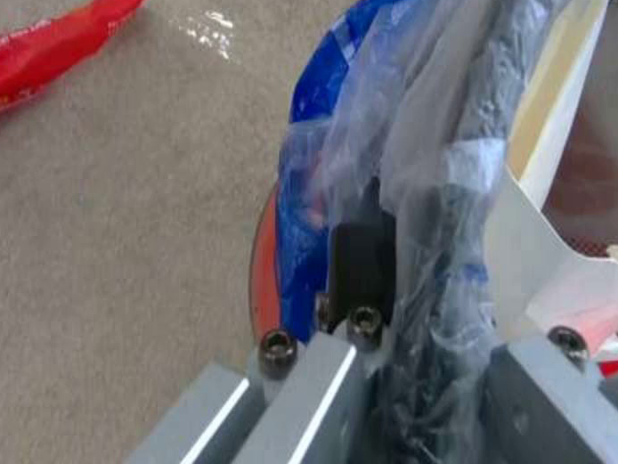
* **depth offset the surface at [58, 373] relative to the surface at [330, 351] (inches):** 11
* **d(the surface at [330, 351], the surface at [154, 52]) (inches):** 17
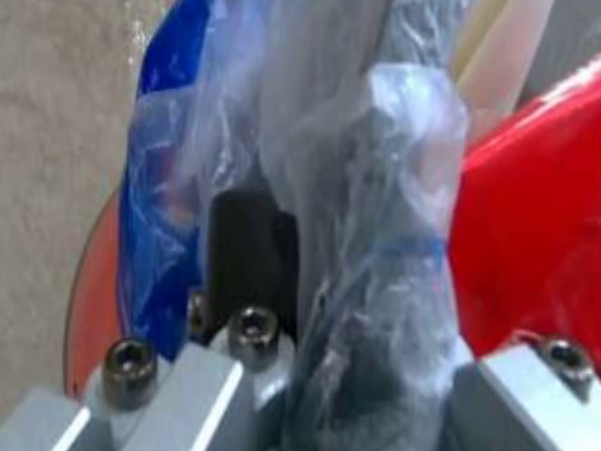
* **d(the surface at [5, 158], the surface at [65, 250]) (inches):** 3
